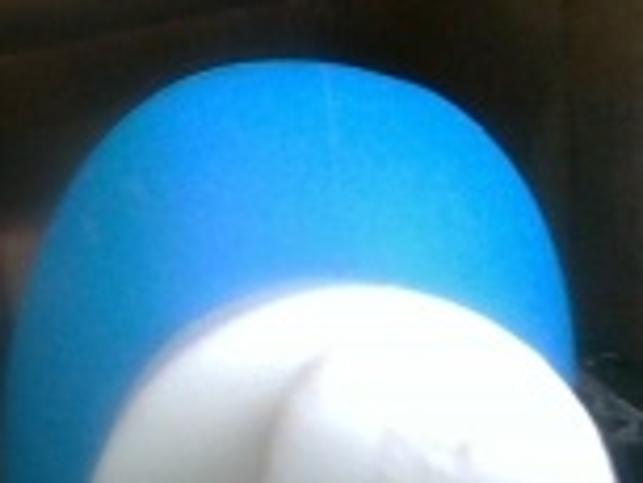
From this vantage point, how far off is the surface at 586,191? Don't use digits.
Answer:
Eleven centimetres.
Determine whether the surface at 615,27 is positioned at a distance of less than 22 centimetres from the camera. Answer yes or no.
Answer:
Yes.
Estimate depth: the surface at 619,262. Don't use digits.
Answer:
Nine centimetres.
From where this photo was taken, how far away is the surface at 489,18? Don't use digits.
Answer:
Thirteen centimetres.
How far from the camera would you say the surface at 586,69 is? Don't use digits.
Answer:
Eleven centimetres.
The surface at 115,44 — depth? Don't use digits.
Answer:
Twenty-three centimetres.
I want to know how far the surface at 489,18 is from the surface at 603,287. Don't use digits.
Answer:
Four centimetres.
